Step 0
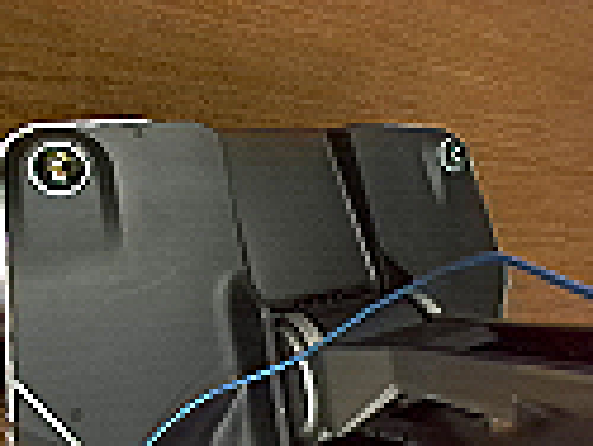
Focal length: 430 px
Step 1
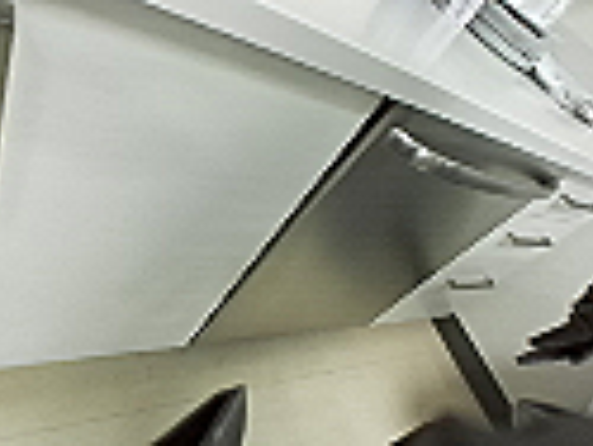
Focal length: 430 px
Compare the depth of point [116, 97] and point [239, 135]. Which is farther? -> Point [239, 135] is more distant.
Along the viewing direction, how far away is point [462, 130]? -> The depth is 633 mm.
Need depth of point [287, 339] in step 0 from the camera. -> I'd estimate 414 mm.
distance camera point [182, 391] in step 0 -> The camera is 422 mm from point [182, 391] in step 0.
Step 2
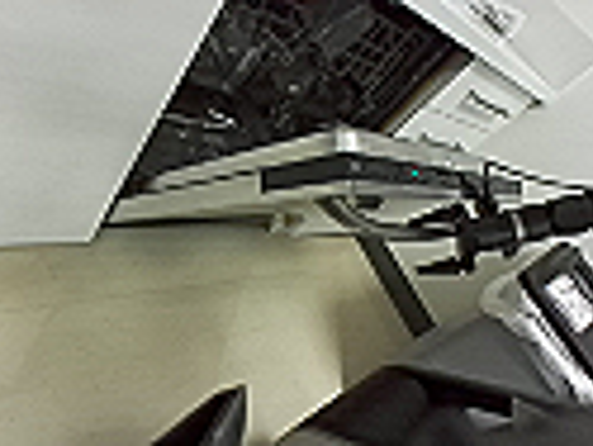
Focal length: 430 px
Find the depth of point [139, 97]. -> It's 702 mm away.
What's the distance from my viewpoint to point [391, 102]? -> Close to 1118 mm.
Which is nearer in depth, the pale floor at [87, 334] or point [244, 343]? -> It looks like the pale floor at [87, 334] is nearer.
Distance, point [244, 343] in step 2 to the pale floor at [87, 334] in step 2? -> Best guess: 403 mm.
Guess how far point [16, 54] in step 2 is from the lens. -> About 578 mm.
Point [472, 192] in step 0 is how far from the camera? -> Somewhere near 680 mm.
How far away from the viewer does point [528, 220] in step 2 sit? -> The camera is 680 mm from point [528, 220] in step 2.
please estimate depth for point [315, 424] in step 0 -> About 387 mm.
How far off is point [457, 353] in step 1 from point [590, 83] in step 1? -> They're about 1034 mm apart.
